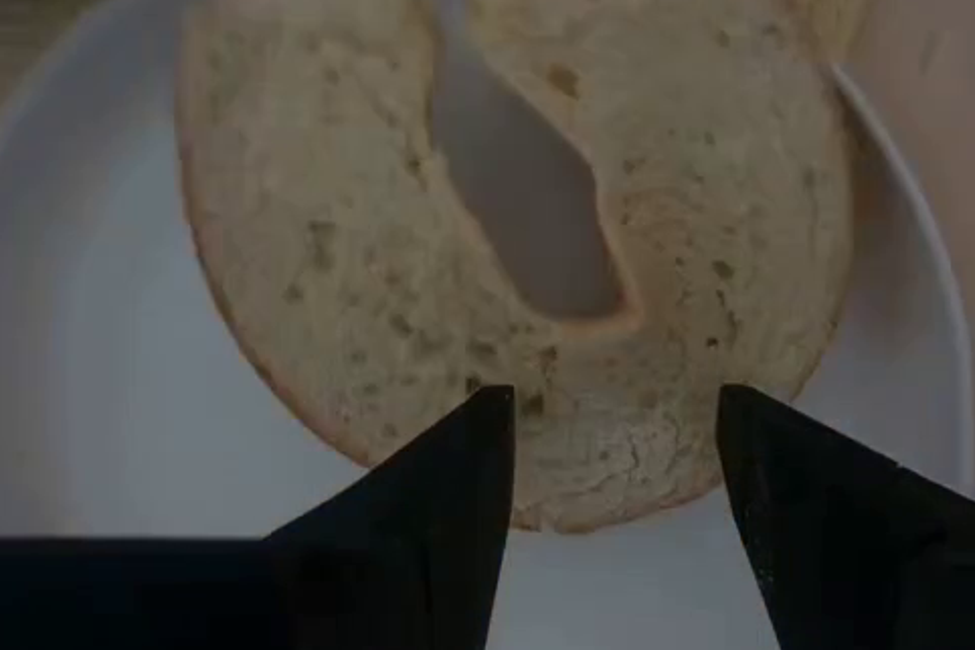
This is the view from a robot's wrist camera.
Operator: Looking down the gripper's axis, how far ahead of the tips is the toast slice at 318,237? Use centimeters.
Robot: 0.8 cm.
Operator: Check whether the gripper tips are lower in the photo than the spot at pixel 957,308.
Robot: Yes.
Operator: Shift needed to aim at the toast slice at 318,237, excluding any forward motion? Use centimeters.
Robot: 5.1 cm to the left; 2.9 cm up.
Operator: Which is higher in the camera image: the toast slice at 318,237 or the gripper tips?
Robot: The toast slice at 318,237.
